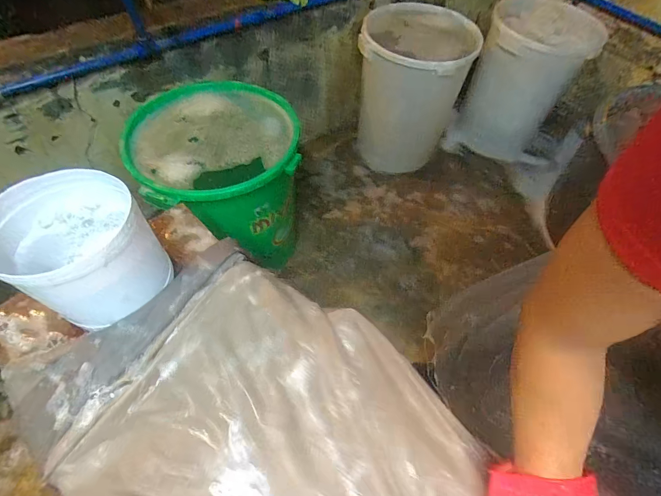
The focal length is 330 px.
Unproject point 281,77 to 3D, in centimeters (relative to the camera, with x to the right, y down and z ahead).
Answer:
(-19.5, -68.6, 137.6)

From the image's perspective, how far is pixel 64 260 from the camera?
0.406 meters

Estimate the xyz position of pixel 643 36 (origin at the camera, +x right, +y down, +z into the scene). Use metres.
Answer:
(1.270, -0.853, 1.363)

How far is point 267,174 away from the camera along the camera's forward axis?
820 millimetres

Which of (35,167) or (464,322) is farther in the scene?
(35,167)

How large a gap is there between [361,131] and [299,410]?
1.414 meters

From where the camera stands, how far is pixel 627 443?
44.3cm

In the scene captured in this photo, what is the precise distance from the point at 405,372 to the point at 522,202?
1353 mm

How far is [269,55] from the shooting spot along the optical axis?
4.156 feet

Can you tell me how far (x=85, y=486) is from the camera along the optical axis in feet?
1.204

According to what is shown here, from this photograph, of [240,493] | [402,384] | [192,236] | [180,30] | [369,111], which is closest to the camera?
[240,493]

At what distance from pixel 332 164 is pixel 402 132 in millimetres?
370

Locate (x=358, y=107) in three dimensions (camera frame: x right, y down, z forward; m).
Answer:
(0.134, -0.660, 1.598)

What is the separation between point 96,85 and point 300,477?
1.143 meters

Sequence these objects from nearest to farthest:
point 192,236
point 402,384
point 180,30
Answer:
point 402,384 < point 192,236 < point 180,30

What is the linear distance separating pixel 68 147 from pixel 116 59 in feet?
1.103

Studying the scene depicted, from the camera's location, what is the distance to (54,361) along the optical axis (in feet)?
1.393

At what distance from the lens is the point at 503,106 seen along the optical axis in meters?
1.476

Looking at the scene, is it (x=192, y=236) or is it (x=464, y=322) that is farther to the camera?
(x=464, y=322)

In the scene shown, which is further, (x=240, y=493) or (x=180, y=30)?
(x=180, y=30)

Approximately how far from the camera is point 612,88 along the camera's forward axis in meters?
1.458

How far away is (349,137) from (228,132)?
2.688 ft

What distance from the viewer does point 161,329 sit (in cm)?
45.1
